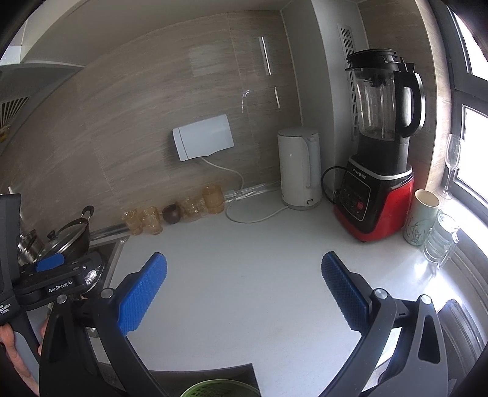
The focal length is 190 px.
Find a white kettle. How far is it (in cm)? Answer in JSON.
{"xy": [299, 148], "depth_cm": 49.9}
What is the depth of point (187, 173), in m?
0.667
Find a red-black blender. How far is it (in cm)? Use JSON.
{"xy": [375, 194], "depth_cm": 36.5}
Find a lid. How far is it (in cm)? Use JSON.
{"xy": [293, 131], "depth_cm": 51.8}
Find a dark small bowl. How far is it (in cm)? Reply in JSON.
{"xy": [171, 214], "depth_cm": 65.8}
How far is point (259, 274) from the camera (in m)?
0.431
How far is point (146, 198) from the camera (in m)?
0.681
